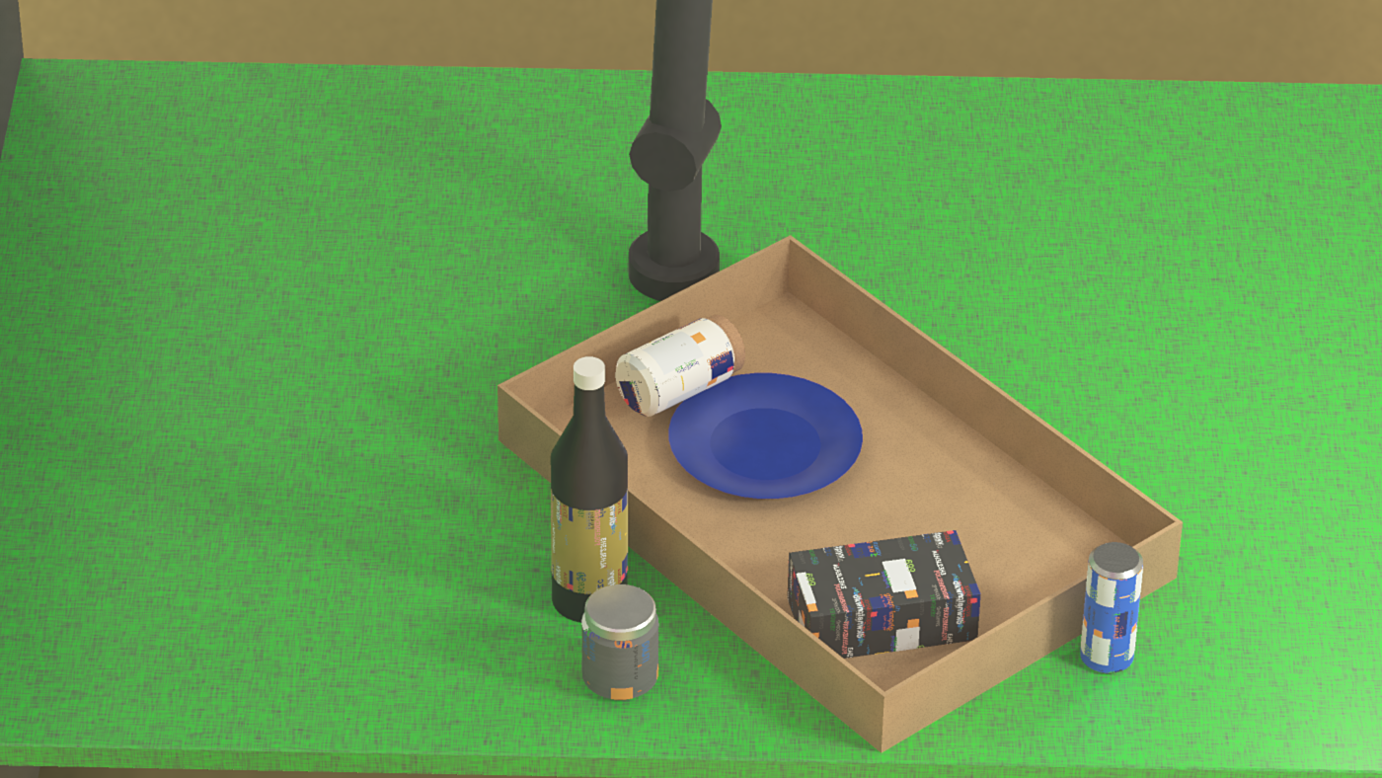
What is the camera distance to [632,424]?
488.4 centimetres

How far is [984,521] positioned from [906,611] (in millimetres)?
220

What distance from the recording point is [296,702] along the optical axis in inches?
179.48

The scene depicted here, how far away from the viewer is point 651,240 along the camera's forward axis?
5030mm

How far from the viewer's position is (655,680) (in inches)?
180.22

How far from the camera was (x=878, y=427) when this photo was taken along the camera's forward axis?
488.4cm

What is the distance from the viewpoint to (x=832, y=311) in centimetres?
500.4

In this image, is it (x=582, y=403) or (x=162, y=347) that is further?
(x=162, y=347)

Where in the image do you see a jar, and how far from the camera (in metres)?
(679,364), 4.840 metres

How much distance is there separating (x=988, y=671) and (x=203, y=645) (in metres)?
0.776

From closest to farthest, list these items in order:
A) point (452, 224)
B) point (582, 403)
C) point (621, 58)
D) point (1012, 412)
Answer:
1. point (582, 403)
2. point (1012, 412)
3. point (452, 224)
4. point (621, 58)

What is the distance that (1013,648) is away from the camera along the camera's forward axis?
4577 mm

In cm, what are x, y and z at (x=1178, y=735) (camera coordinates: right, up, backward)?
(47.4, -33.7, -454.0)

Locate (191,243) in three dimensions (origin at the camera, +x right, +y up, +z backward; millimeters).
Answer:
(-548, 160, -5114)

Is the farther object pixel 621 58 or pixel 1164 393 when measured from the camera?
pixel 621 58

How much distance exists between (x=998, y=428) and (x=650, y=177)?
18.19 inches

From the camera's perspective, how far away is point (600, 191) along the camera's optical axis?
519.6cm

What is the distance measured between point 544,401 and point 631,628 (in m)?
0.438
